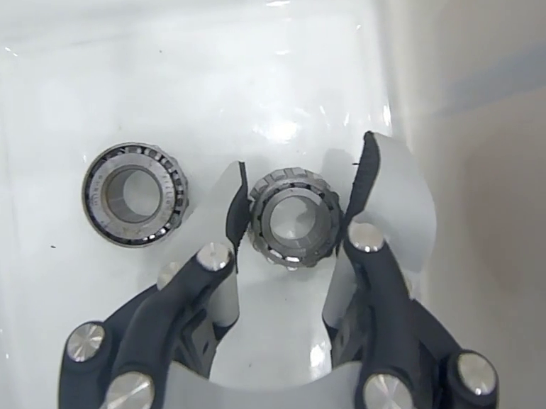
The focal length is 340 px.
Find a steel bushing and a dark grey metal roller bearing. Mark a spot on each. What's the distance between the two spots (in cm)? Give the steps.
Steel bushing: pixel (296, 215), depth ≈ 12.8 cm
Dark grey metal roller bearing: pixel (135, 188), depth ≈ 12.6 cm
Offset in the image plane ≈ 6.1 cm
Depth offset = 12.8 − 12.6 = 0.2 cm
Total distance = √(offset in the image plane² + depth offset²) = √(6.1² + 0.2²) = 6.1 cm
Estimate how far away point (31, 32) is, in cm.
13.0
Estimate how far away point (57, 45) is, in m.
0.131
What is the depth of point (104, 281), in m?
0.133
